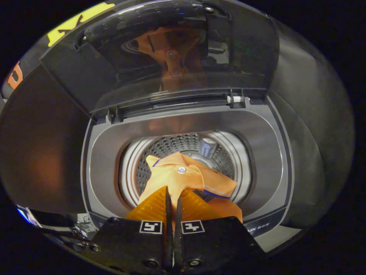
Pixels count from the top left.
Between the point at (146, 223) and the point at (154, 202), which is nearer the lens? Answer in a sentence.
The point at (146, 223) is closer.
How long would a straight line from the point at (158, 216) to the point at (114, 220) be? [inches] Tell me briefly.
About 1.4 in apart.
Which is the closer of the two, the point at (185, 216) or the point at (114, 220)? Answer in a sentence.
The point at (114, 220) sits closer.
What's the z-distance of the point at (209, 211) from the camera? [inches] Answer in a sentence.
It's roughly 3.4 in from the lens.
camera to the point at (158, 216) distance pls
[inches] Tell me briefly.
Close to 3.1 in.
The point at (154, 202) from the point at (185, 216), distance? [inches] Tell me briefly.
Around 1.4 in, point to point.
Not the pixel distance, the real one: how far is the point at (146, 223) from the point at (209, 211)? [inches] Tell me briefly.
Close to 2.1 in.
